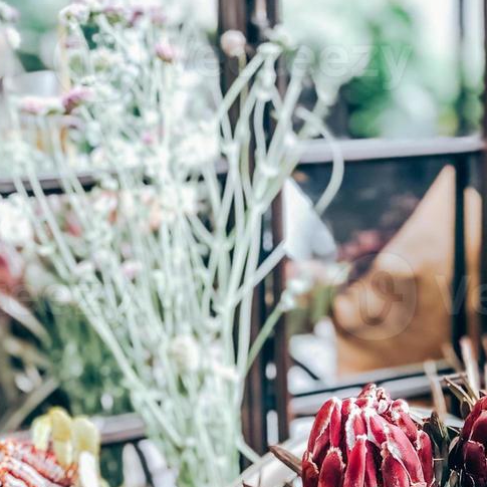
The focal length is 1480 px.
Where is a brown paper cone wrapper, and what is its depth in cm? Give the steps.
Pixel: (402, 291)
Endpoints: (363, 372), (452, 171)
Span in the image = sqrt((452 - 363)^2 + (372 - 171)^2) = 220 px
Physical span: about 20.2 cm
Distance = focal length * physical span / span in the image = 1480 * 20.2 / 220 = 135.9 cm
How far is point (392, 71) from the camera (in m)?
1.34
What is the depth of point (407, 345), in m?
1.36
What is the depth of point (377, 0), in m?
1.33
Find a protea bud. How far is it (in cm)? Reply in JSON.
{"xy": [369, 486], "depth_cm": 89.1}
